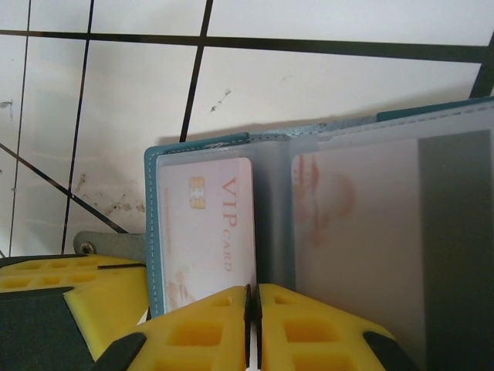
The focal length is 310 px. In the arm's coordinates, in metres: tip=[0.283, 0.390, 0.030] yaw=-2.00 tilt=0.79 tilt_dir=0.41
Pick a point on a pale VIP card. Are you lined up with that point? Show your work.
Pale VIP card: at (206, 204)
Where the gripper would land if lowered straight down: (282, 288)
Error right in the picture ≈ -0.021 m
Error up in the picture ≈ 0.030 m
Picture right, in the arm's axes = (cos(yaw), sin(yaw)) = (cos(-2.00), sin(-2.00)) = (-0.416, -0.909)
Picture up, in the arm's axes = (-sin(yaw), cos(yaw)) = (0.909, -0.416)
Move = error right × picture right + error up × picture up = -0.021 × (-0.416, -0.909) + 0.030 × (0.909, -0.416) = (0.036, 0.007) m
Target = tip + move = (0.283, 0.390) + (0.036, 0.007) = (0.319, 0.397) m
Length of the move = √(0.036² + 0.007²) = 0.037 m
Lined up (within 0.02 m)? 0.037 ≥ 0.02, so no
